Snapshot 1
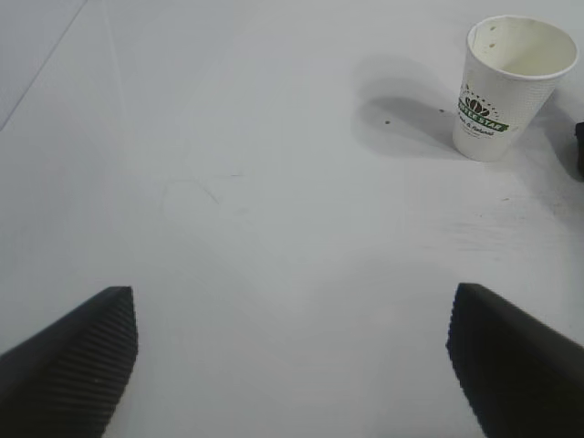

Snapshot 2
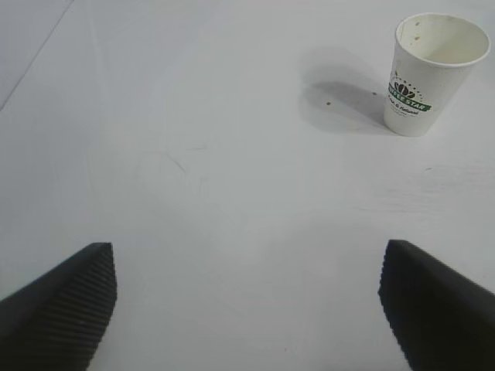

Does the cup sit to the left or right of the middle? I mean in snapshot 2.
right
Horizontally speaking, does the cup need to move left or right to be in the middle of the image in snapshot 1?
left
